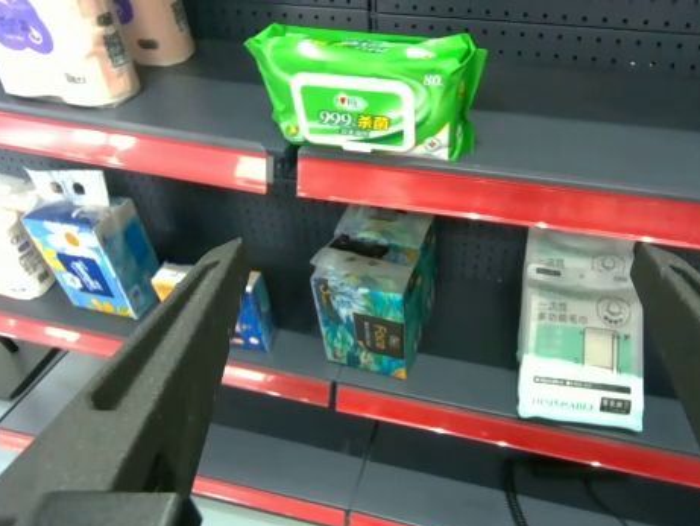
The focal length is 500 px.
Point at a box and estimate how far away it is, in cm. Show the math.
Position in the image: (91, 240)
Opposite edges: (72, 202), (129, 316)
Span in the image = sqrt((129 - 72)**2 + (316 - 202)**2) = 127 px
Physical span ~ 19.2 cm
Distance = focal length * physical span / span in the image = 500 * 19.2 / 127 = 75.6 cm
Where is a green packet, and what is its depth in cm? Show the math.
Position in the image: (371, 91)
Opposite edges: (267, 87), (473, 97)
Span in the image = sqrt((473 - 267)**2 + (97 - 87)**2) = 206 px
Physical span ~ 18.7 cm
Distance = focal length * physical span / span in the image = 500 * 18.7 / 206 = 45.4 cm
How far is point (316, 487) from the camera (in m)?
0.97
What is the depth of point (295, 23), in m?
0.69
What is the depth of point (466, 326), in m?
0.83
